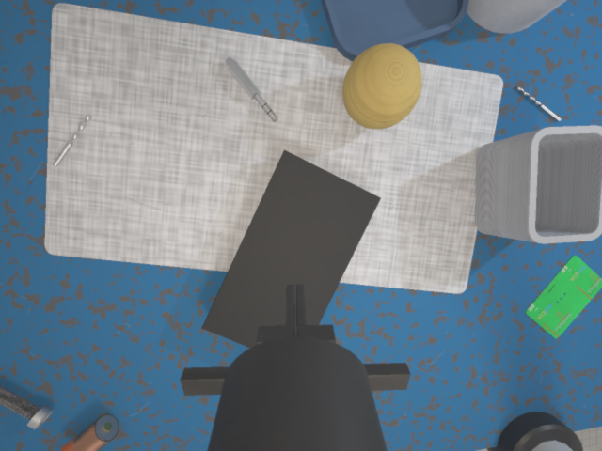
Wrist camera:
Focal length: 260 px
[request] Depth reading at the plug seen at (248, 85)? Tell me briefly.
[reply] Roughly 24.6cm from the viewpoint.
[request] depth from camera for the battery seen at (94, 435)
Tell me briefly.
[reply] The depth is 25.7cm.
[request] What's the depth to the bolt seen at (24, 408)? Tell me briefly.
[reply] That's 26.2cm.
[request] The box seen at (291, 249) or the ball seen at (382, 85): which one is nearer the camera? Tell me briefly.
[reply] The closer one is the ball.
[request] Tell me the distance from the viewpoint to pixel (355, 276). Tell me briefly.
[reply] Around 28.3cm.
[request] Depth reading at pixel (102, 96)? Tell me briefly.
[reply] 24.9cm from the camera.
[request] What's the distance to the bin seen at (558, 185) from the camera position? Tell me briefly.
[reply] I'd say 26.0cm.
